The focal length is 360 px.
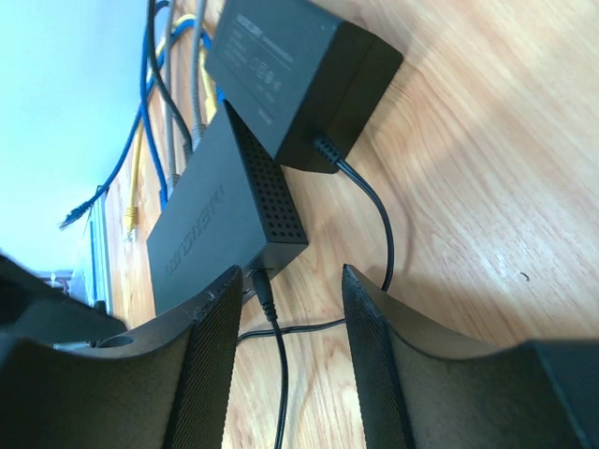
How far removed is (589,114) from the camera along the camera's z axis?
94mm

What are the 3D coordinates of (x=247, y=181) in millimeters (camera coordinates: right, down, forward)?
(-24, -21, 182)

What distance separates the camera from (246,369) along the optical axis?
21.7 cm

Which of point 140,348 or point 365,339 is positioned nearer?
point 140,348

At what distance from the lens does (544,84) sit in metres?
0.10

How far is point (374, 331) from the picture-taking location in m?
0.09

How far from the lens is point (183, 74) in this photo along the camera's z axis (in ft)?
1.12

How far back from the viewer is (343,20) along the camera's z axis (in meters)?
0.12

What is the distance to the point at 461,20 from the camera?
12.4cm

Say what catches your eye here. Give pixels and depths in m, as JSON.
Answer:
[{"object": "black plug", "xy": [263, 289], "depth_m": 0.182}, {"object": "smaller black adapter brick", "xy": [295, 76], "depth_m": 0.138}]

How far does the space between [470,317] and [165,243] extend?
8.66 inches

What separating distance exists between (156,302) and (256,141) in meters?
0.15

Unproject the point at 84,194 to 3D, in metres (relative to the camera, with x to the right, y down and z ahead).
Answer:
(-0.367, -0.050, 0.626)

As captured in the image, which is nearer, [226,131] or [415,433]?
[415,433]

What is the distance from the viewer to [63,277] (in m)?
0.77

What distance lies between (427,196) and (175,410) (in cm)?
10.4

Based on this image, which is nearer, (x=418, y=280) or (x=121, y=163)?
(x=418, y=280)
